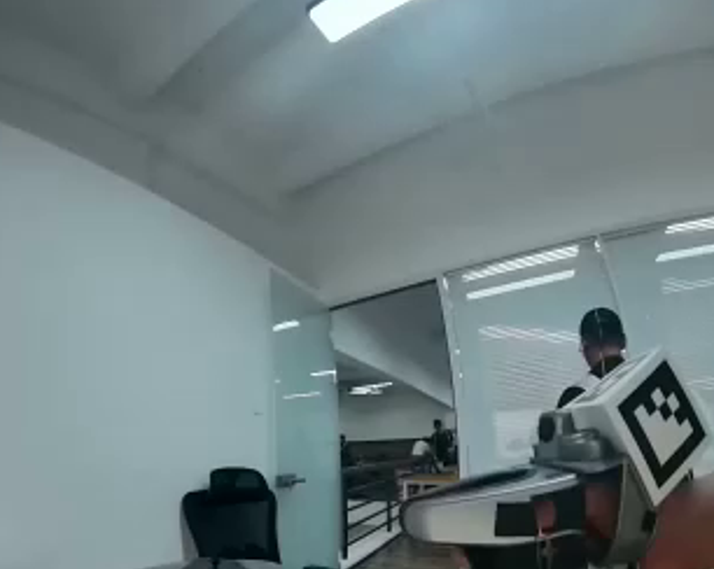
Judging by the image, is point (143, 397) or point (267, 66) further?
point (267, 66)

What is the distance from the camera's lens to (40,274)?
38.25 inches

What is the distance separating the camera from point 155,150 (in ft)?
6.62

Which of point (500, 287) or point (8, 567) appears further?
point (500, 287)

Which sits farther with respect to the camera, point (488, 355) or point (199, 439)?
point (488, 355)

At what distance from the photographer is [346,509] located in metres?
2.43

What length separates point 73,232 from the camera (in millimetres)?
1165

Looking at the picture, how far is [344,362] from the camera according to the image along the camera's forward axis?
2.96 meters

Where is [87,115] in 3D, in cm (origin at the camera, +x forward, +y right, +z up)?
(158.2, -135.9, 106.5)

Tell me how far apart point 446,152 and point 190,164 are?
6.366 feet

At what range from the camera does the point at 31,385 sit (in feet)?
2.61

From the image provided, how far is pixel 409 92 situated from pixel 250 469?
8.908ft

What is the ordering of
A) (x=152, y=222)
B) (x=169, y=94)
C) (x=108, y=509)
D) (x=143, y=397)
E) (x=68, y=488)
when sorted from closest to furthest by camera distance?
(x=68, y=488) < (x=108, y=509) < (x=143, y=397) < (x=152, y=222) < (x=169, y=94)

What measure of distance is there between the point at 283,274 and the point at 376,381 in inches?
44.39

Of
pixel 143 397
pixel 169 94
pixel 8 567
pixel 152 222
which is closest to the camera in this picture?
pixel 8 567

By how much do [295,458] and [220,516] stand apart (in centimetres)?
78.7

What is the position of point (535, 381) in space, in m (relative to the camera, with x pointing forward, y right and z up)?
(2.305, 1.173, -0.551)

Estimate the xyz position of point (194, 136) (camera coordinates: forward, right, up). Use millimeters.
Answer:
(2316, -1034, 1096)

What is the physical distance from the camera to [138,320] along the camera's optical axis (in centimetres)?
132.1

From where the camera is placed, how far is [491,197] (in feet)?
9.13

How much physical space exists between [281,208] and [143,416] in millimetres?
2375

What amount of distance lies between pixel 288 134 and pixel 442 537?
114.67 inches

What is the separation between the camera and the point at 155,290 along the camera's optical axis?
146.5 centimetres
